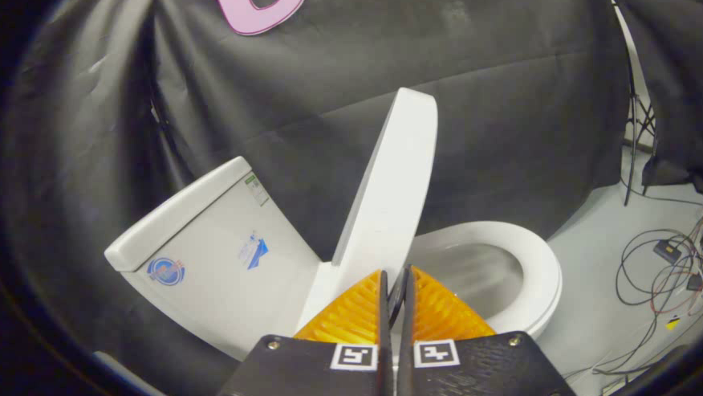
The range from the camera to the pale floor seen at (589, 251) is 0.557 m.
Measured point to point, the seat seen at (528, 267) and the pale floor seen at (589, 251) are 0.541 m apart.
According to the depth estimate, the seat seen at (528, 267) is 0.312 m from the camera.
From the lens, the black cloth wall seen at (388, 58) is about 0.554 m away.
